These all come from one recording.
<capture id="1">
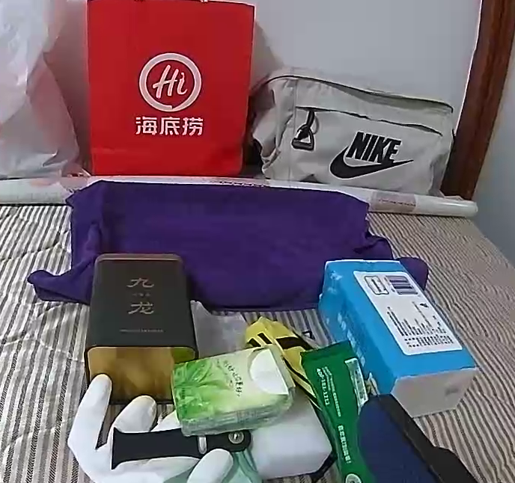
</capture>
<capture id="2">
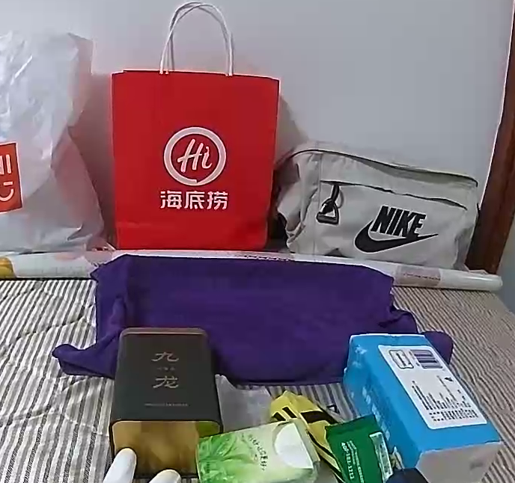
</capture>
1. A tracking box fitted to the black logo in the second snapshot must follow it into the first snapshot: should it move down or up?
up
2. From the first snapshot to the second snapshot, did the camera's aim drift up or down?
up
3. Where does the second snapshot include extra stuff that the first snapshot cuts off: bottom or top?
top
